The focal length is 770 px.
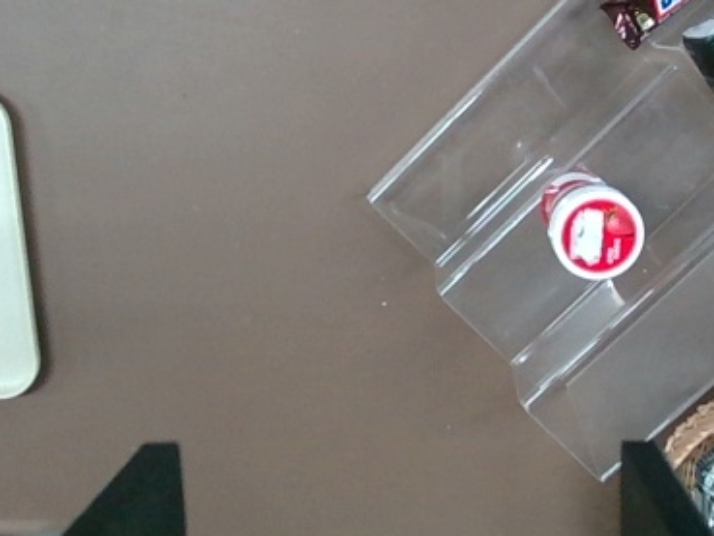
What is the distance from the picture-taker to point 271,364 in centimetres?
65.1

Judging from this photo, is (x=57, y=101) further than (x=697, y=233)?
Yes

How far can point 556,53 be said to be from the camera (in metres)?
0.551

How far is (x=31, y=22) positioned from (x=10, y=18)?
16mm

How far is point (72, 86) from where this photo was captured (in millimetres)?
611

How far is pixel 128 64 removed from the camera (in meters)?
0.600

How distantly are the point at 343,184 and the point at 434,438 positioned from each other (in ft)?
0.734

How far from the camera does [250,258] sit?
0.628 metres

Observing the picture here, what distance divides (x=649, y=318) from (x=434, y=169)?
0.194 meters

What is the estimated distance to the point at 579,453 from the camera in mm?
533

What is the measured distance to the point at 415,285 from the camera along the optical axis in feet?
2.027

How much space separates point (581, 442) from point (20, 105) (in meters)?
0.488

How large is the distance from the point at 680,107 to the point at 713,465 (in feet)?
0.905

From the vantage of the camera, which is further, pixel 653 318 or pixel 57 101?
pixel 57 101

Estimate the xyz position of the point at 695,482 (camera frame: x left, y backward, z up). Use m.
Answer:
(-0.269, -0.607, -0.172)

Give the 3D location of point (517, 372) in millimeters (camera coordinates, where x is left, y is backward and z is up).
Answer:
(-124, -592, -81)

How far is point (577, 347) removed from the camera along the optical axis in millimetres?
543

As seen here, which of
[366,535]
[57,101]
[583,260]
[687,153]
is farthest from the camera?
[366,535]

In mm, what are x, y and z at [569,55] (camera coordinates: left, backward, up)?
(-159, -551, 159)

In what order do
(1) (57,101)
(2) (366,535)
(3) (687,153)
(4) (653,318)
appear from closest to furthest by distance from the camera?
(4) (653,318), (3) (687,153), (1) (57,101), (2) (366,535)

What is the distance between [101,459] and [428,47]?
17.54 inches

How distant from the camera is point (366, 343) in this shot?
0.634 metres
